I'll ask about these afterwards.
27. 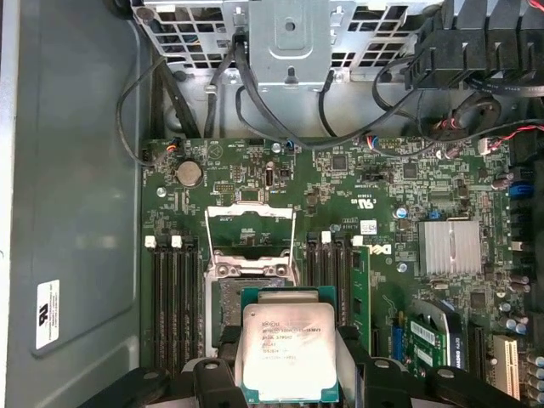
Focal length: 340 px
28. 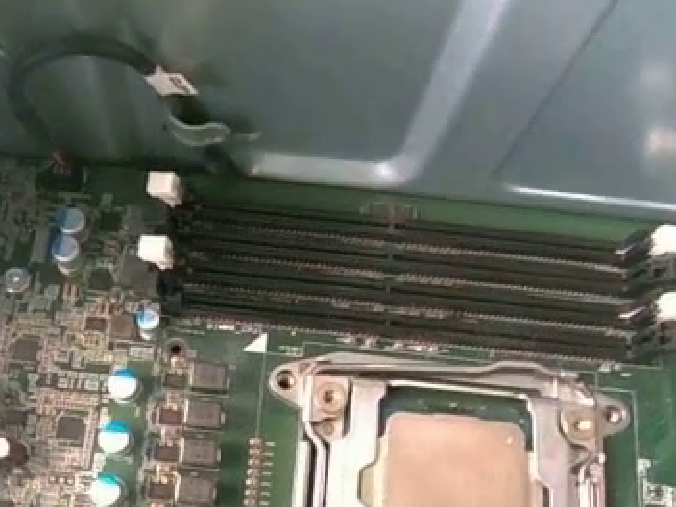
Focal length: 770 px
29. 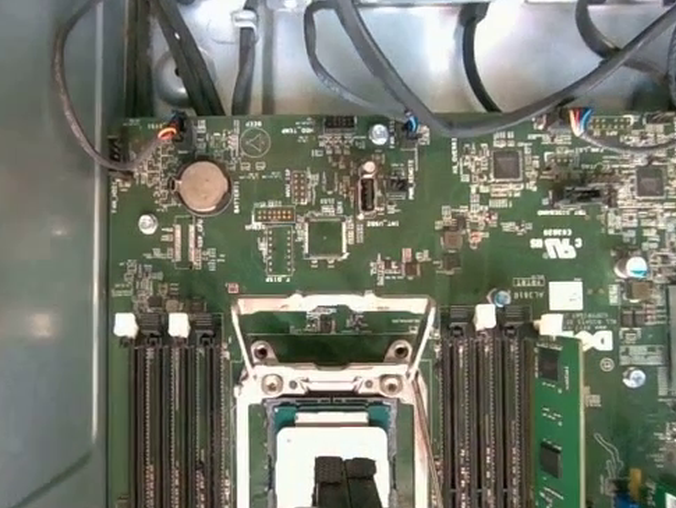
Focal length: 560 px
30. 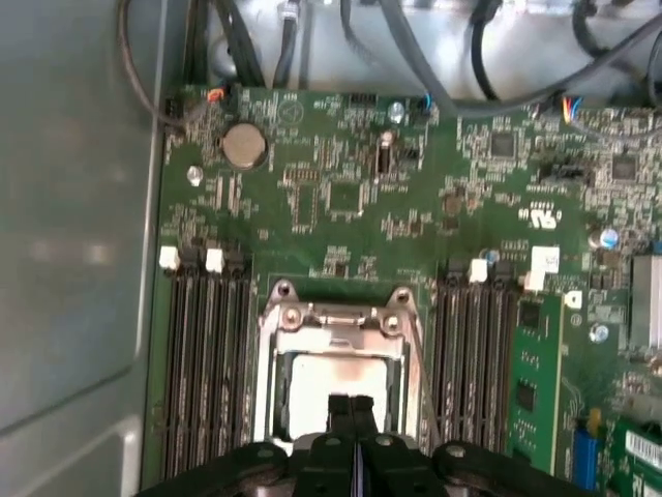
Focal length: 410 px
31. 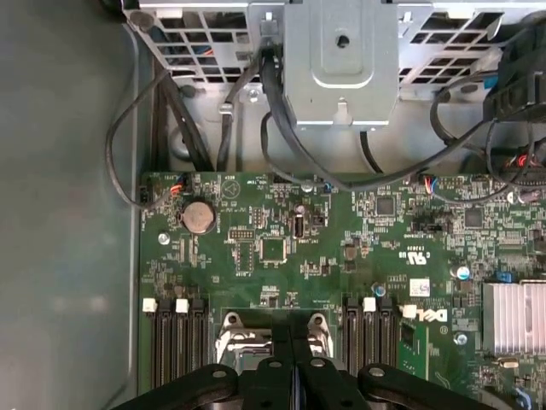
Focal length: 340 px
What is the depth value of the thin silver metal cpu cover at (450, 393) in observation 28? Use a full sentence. The depth at the thin silver metal cpu cover at (450, 393) in observation 28 is 0.220 metres.
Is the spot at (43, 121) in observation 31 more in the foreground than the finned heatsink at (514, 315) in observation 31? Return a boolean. true
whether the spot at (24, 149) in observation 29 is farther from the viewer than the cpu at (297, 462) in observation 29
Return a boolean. false
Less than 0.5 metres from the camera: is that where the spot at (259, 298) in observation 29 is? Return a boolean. true
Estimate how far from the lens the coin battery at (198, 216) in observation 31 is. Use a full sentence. The coin battery at (198, 216) in observation 31 is at a depth of 0.218 metres.
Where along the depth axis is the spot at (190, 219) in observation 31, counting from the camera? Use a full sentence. The spot at (190, 219) in observation 31 appears at a camera distance of 0.218 metres.
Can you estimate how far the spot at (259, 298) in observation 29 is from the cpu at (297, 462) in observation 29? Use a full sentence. The segment joining the cpu at (297, 462) in observation 29 and the spot at (259, 298) in observation 29 has a length of 0.064 metres.
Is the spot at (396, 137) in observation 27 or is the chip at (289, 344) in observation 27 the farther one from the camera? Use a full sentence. In terms of distance to the camera, between the spot at (396, 137) in observation 27 and the chip at (289, 344) in observation 27 the larger belongs to the spot at (396, 137) in observation 27.
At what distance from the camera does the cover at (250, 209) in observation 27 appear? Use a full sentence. In camera coordinates, the cover at (250, 209) in observation 27 has a depth of 0.267 metres.
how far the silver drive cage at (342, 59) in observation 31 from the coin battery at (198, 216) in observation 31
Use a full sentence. Measured in 3D, the distance from the silver drive cage at (342, 59) in observation 31 to the coin battery at (198, 216) in observation 31 is 0.128 metres.
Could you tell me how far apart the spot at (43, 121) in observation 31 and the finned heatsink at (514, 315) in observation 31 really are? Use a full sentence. The distance of the spot at (43, 121) in observation 31 from the finned heatsink at (514, 315) in observation 31 is about 0.272 metres.
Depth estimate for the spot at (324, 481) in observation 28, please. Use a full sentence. The photo places the spot at (324, 481) in observation 28 at a depth of 0.202 metres.
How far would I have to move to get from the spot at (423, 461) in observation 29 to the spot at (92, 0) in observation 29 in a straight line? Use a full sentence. The spot at (423, 461) in observation 29 and the spot at (92, 0) in observation 29 sit about 0.213 metres from each other.
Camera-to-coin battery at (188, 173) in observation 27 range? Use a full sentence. The coin battery at (188, 173) in observation 27 sits 0.271 metres from the camera.
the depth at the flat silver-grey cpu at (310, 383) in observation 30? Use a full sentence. The flat silver-grey cpu at (310, 383) in observation 30 lies at roughly 0.184 metres from the camera.
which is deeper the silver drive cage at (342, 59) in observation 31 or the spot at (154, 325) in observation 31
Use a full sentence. Out of the silver drive cage at (342, 59) in observation 31 and the spot at (154, 325) in observation 31, the one further from the camera is the spot at (154, 325) in observation 31.
